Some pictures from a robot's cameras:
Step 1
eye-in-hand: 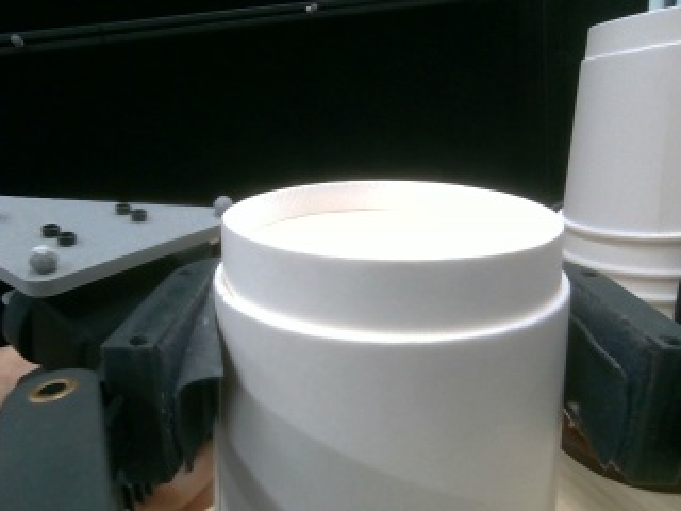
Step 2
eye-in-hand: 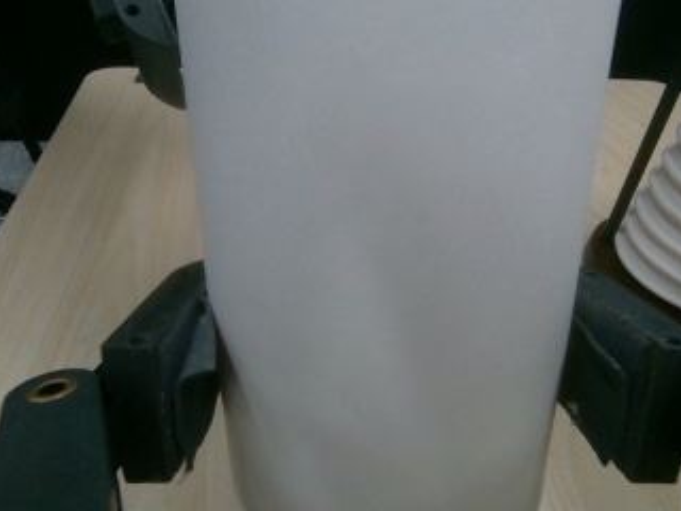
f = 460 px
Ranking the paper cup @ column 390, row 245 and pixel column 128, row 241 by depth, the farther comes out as pixel column 128, row 241.
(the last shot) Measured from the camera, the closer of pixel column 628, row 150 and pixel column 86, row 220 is pixel column 86, row 220.
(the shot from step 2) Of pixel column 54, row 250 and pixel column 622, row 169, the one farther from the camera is pixel column 622, row 169.
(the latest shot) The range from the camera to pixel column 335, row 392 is 6.4 centimeters.
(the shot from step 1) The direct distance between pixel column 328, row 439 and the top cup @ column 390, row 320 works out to 2.0 centimeters.
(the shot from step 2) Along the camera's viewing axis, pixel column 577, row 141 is 6.0 centimeters out.
